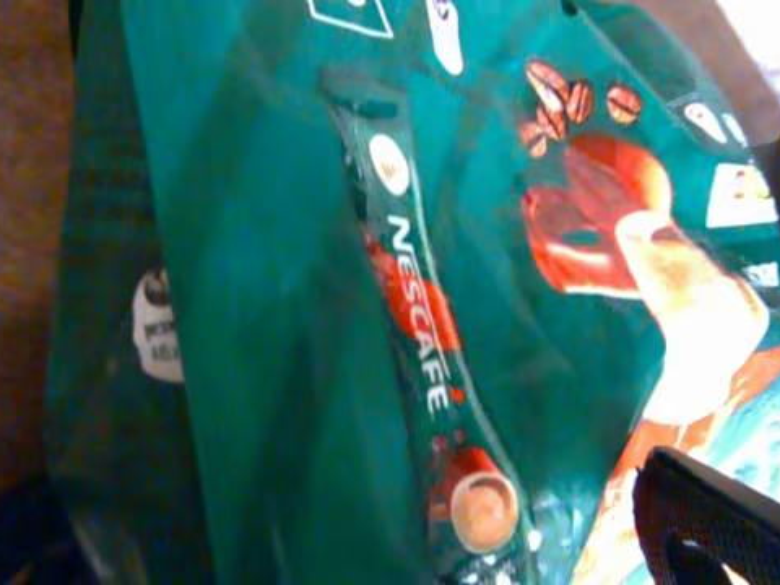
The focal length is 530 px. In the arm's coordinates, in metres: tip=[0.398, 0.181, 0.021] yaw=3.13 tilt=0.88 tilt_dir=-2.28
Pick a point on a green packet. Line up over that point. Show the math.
Green packet: pixel (489, 307)
Going straight down, the gripper lands at: (376, 480)
Offset right in the picture ≈ -0.005 m (as if seen from straight overhead; perspective puts the point's pixel right of the landing spot)
Offset up in the picture ≈ 0.027 m
Picture right, in the arm's axes = (cos(yaw), sin(yaw)) = (cos(3.13), sin(3.13)) = (-1.000, 0.012)
Picture up, in the arm's axes = (-sin(yaw), cos(yaw)) = (-0.012, -1.000)
Move = offset right × picture right + offset up × picture up = -0.005 × (-1.000, 0.012) + 0.027 × (-0.012, -1.000) = (0.005, -0.027) m
Target = tip + move = (0.398, 0.181) + (0.005, -0.027) = (0.403, 0.154) m
Distance to move = √(0.005² + (-0.027)²) = 0.027 m
Lined up before moving (within 0.02 m)? 0.027 ≥ 0.02, so no
